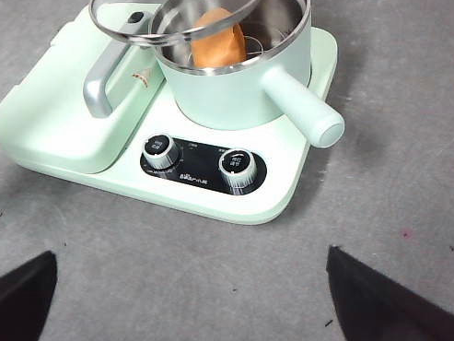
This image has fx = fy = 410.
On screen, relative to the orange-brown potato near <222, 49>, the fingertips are lower.
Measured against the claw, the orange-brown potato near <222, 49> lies right.
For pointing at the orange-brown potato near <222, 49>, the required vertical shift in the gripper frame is up.
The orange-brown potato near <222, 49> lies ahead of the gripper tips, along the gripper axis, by 0.30m.
